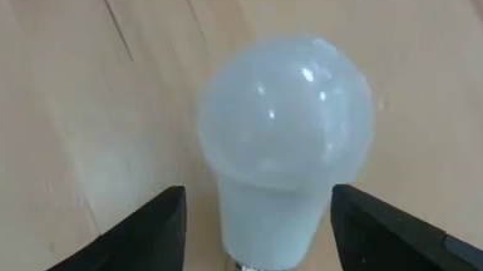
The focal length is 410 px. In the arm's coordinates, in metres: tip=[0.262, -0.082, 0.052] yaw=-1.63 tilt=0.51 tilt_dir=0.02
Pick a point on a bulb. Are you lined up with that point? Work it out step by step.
Bulb: at (267, 141)
Where the gripper would land: (268, 201)
Offset right in the picture ≈ 0.000 m
Offset up in the picture ≈ 0.021 m
Picture right, in the arm's axes = (cos(yaw), sin(yaw)) = (cos(-1.63), sin(-1.63)) = (-0.059, -0.998)
Picture up, in the arm's axes = (-sin(yaw), cos(yaw)) = (0.998, -0.059)
Move = offset right · picture right + offset up · picture up = 0.000 · (-0.059, -0.998) + 0.021 · (0.998, -0.059) = (0.021, -0.001) m
Target = tip + move = (0.262, -0.082) + (0.021, -0.001) = (0.283, -0.083) m
Distance to move = √(0.021² + (-0.001)²) = 0.021 m
Lined up (within 0.02 m)? 0.021 ≥ 0.02, so no
